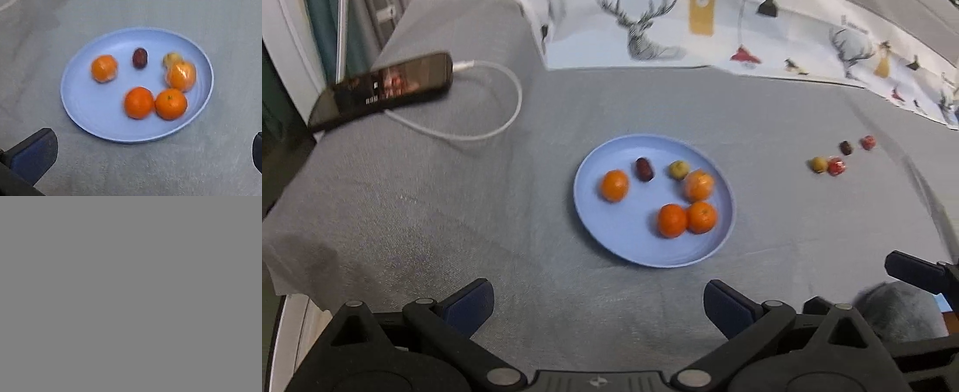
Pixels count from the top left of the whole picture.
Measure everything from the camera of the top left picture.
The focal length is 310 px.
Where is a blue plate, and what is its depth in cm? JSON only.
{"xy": [84, 109], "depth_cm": 39.1}
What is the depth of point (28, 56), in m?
0.425
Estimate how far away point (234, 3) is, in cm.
54.5
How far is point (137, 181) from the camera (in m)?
0.323
